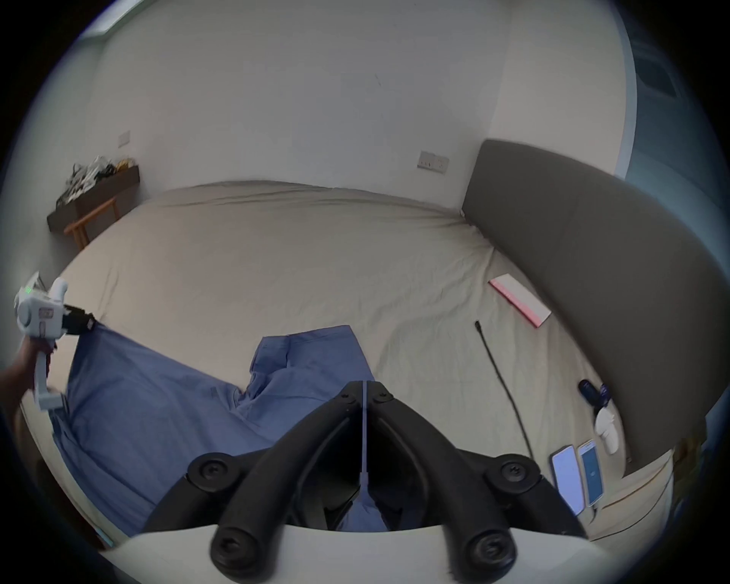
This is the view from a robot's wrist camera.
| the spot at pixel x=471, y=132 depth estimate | 90.3 cm |
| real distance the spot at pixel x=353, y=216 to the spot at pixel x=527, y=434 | 83.7 cm |
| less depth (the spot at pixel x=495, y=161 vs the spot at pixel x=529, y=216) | the spot at pixel x=529, y=216 |
